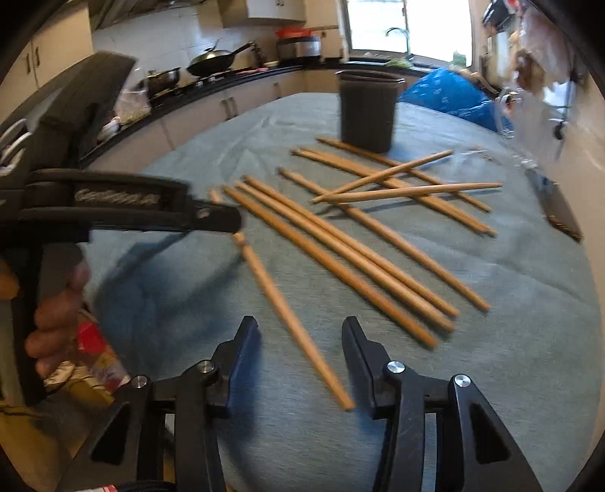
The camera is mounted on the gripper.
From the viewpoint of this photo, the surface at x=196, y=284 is fifteen centimetres away.
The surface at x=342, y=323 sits thirteen centimetres from the camera.
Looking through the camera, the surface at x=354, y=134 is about twenty-five centimetres away.
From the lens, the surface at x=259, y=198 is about twenty-one centimetres away.
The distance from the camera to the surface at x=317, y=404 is ten centimetres.
